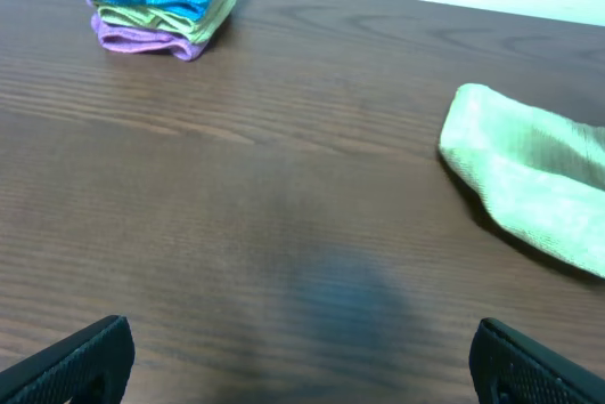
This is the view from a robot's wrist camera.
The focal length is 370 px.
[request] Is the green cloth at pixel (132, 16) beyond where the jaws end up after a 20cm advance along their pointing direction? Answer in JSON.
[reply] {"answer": true}
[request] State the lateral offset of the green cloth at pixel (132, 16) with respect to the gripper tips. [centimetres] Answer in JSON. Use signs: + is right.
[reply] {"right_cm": -15.5}
